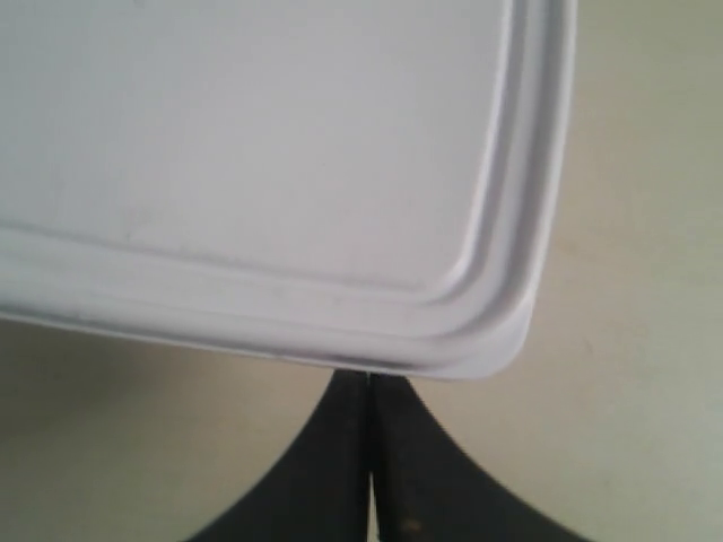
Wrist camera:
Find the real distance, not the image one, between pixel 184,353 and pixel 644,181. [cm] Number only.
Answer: 15.7
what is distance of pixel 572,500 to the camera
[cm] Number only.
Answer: 16.1
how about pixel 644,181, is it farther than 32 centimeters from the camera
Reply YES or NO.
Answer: NO
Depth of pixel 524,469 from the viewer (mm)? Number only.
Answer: 162
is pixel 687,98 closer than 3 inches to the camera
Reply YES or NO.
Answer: NO
